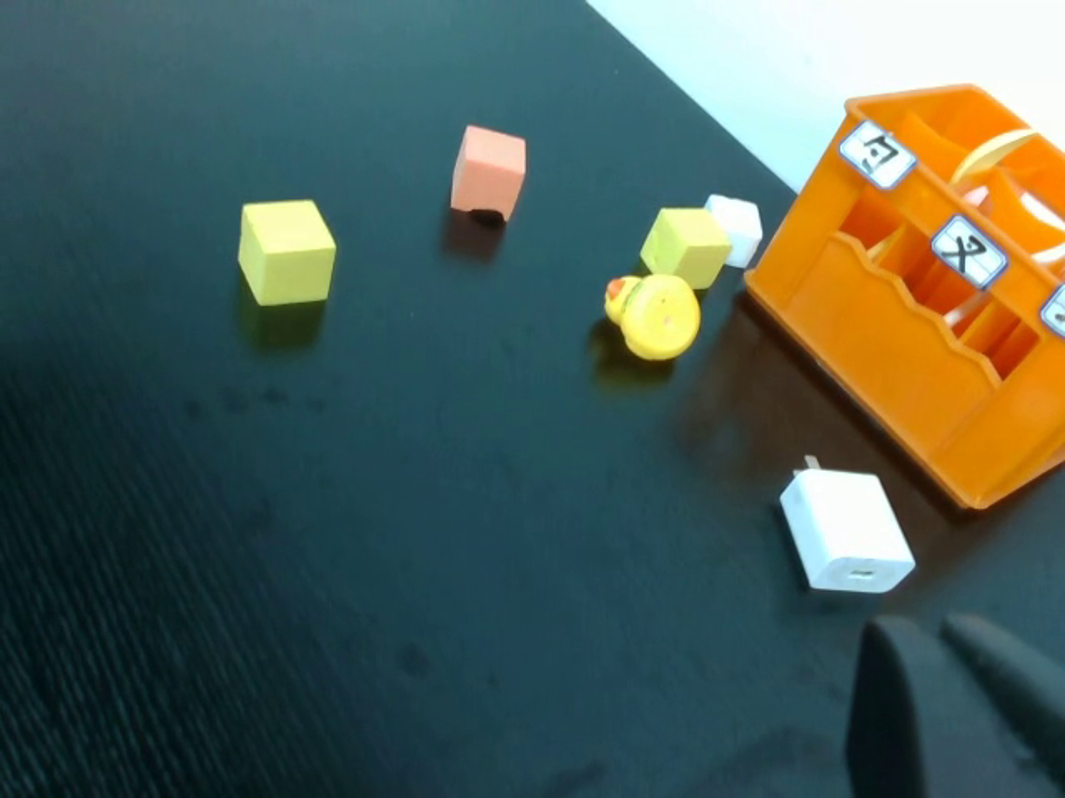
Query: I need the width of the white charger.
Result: 52 mm wide.
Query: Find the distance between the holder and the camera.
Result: The camera is 552 mm from the holder.
